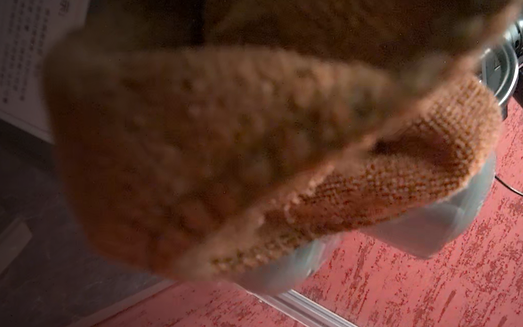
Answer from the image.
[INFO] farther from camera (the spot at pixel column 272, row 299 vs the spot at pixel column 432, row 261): spot at pixel column 272, row 299
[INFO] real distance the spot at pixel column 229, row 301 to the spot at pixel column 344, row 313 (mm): 224
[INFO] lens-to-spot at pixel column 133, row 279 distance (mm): 506
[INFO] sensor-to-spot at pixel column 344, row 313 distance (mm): 646
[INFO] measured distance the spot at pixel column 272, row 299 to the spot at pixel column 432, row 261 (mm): 317
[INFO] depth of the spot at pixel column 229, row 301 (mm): 648
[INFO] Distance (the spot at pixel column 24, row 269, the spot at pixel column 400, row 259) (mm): 548
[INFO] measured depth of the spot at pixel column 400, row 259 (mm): 599
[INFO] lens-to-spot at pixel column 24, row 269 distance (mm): 354
